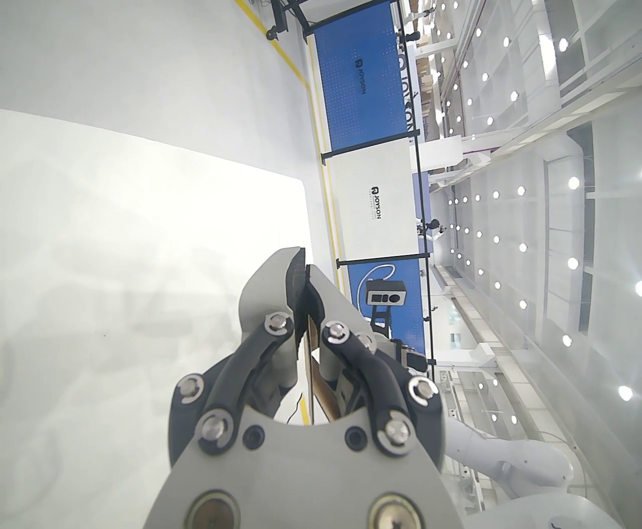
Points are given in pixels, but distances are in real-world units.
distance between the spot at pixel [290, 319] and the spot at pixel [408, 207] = 3.15 m
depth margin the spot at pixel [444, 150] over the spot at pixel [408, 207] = 1.54 m
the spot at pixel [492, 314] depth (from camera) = 6.05 m
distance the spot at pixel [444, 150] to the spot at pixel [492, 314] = 4.41 m
